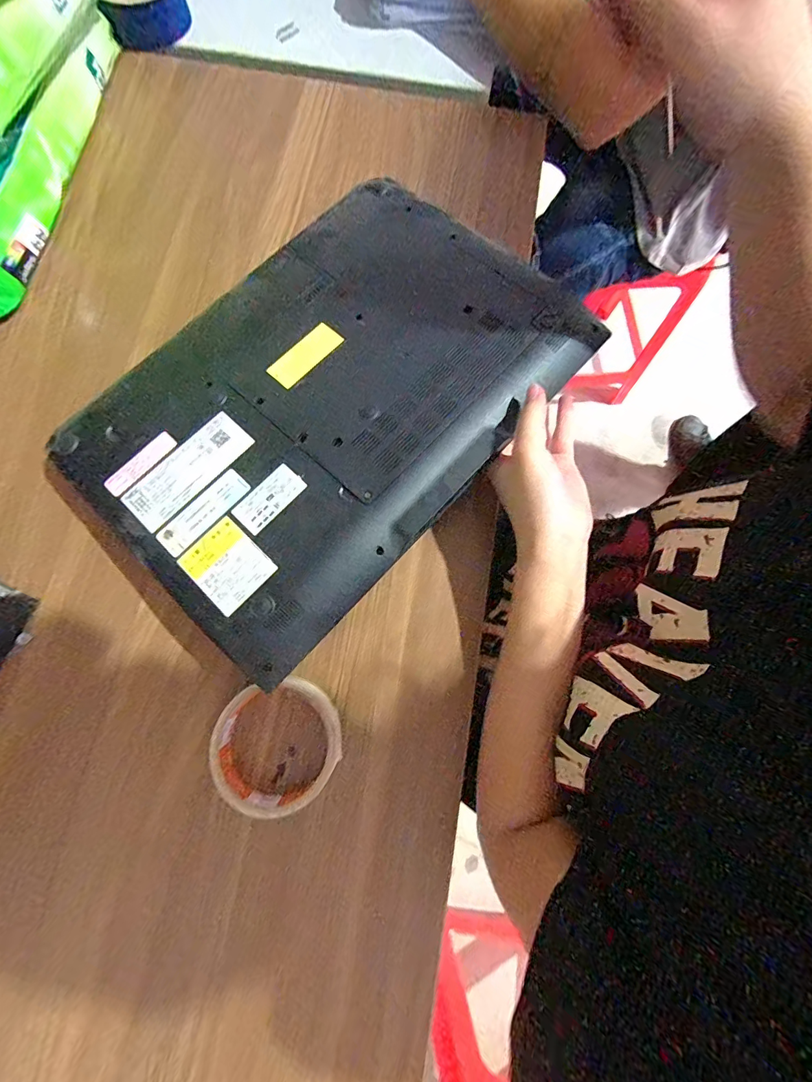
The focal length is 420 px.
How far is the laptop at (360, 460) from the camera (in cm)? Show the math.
Opposite edges: (165, 592), (509, 252)
Actual size ≈ 37.3 cm
Size in pixels = √((509 - 165)² + (592 - 252)²) = 484 px
Distance = focal length × actual size / size in pixels = 420 × 37.3 / 484 = 32.4 cm
